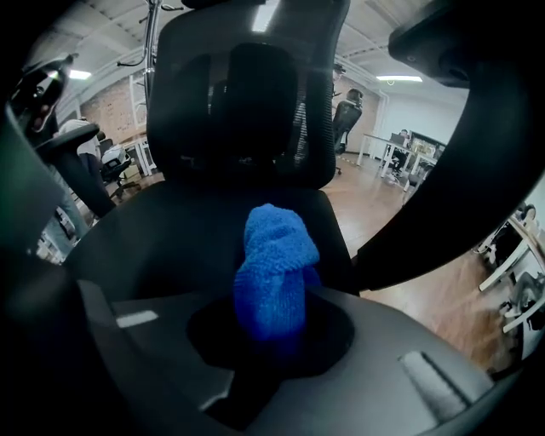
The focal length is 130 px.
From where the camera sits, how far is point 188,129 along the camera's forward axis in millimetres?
209

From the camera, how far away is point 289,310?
6.2 centimetres

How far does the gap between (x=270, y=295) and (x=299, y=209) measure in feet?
0.595

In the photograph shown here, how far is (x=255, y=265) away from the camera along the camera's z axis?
0.067 meters

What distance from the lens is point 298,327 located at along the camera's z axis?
60 millimetres

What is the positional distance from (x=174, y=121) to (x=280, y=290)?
0.346 m

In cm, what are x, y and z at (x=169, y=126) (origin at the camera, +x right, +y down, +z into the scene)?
(-22.5, -19.6, 19.8)

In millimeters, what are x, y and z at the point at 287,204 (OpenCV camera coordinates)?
(24, -23, 236)

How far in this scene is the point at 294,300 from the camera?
2.53 inches

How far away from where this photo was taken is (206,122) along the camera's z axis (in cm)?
20.1

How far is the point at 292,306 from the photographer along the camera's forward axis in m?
0.063

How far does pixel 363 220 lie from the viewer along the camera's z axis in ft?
3.357

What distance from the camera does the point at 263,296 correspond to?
0.061m

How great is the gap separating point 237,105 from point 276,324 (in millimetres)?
289

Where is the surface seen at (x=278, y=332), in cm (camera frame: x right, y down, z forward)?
(0.2, 6.4, 5.7)
